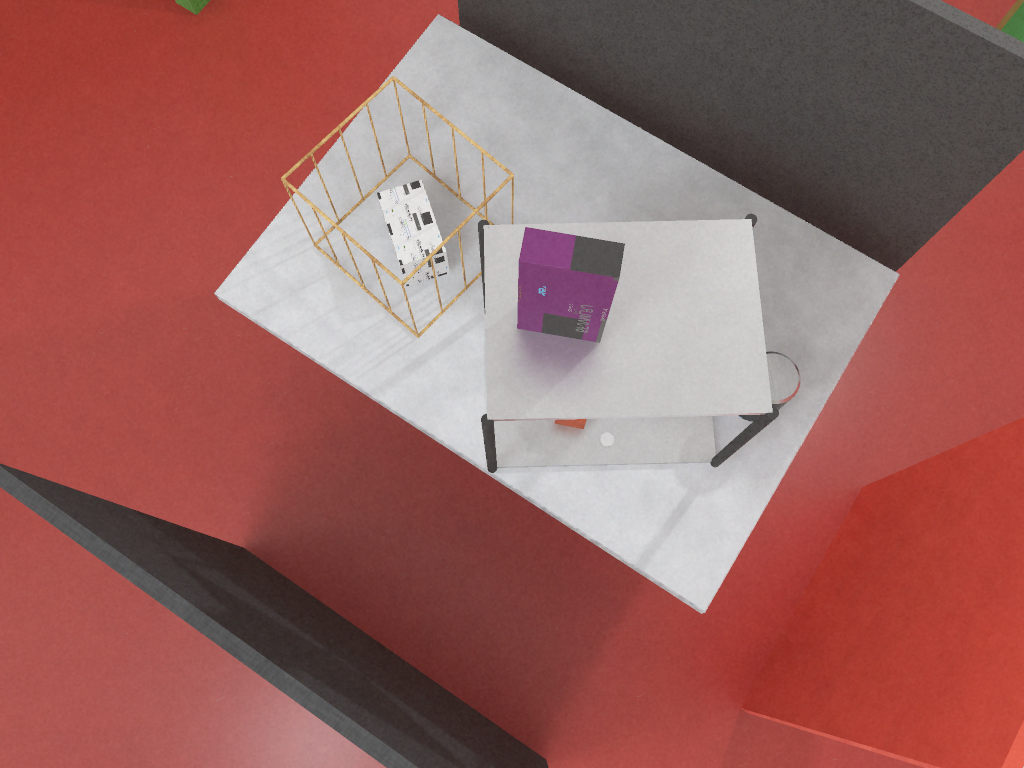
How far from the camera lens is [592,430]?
1.281 metres

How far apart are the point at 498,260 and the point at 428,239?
26.8cm

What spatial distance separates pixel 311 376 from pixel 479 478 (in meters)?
0.511

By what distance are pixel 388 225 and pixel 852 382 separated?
147.3 cm

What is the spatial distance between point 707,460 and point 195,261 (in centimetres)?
164.3

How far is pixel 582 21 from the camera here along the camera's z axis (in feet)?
4.591

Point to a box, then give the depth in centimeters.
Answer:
[413, 231], 128.9 centimeters

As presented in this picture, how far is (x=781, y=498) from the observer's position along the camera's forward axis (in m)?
2.209

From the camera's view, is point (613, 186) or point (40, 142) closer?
point (613, 186)

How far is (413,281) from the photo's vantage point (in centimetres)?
134.2

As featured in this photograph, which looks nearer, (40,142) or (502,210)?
(502,210)

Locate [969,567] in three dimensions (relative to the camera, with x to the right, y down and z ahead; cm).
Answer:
(70.5, 28.3, 137.0)

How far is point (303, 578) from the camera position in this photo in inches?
84.77

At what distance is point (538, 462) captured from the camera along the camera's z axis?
126.8 cm

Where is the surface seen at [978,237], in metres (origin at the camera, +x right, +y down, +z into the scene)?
(1.262, -0.396, 2.406)

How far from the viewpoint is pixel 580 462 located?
1268 mm

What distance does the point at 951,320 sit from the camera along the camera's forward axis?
2340 millimetres
